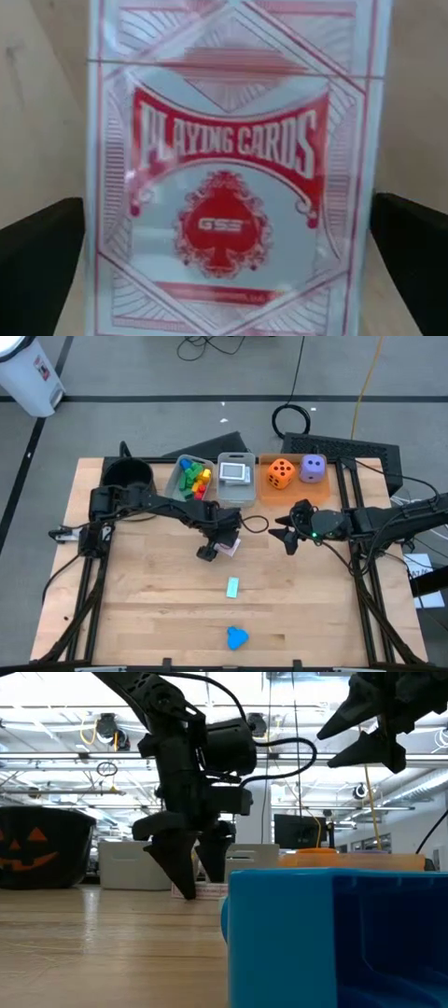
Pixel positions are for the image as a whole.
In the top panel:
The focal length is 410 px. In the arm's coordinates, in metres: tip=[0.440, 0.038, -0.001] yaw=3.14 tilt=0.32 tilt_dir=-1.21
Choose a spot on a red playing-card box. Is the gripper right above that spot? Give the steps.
Red playing-card box: pixel (236, 158)
Spot straight below the gripper: (225, 208)
Error right in the image ~ 0.003 m
Error up in the image ~ 0.015 m
Image right, in the arm's axes = (cos(yaw), sin(yaw)) = (cos(3.14), sin(3.14)) = (-1.000, 0.002)
Image up, in the arm's axes = (-sin(yaw), cos(yaw)) = (-0.002, -1.000)
Move = error right * image right + error up * image up = 0.003 * (-1.000, 0.002) + 0.015 * (-0.002, -1.000) = (-0.003, -0.015) m
Goal = tip + move = (0.440, 0.038) + (-0.003, -0.015) = (0.437, 0.023) m
Length of the move = sqrt((-0.003)**2 + (-0.015)**2) = 0.015 m
Lined up (within 0.02 m)? 0.015 < 0.02, so yes
